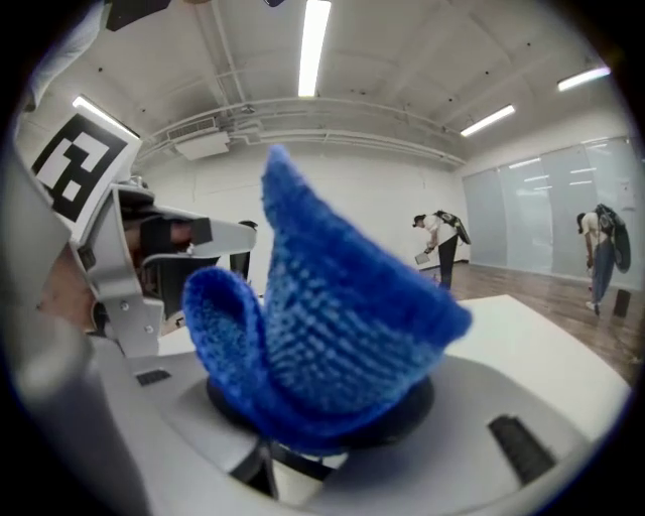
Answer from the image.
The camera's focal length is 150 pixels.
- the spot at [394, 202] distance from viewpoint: 3.04 m
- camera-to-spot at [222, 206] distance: 2.58 m
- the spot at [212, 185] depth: 2.49 m
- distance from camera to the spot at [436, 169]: 3.13 m
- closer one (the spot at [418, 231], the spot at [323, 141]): The spot at [323, 141]
